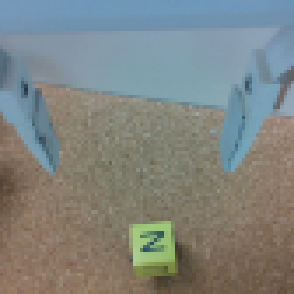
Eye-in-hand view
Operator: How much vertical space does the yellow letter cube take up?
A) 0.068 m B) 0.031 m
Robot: A)
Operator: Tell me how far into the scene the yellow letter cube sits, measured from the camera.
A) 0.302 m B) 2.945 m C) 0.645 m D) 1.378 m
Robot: A)
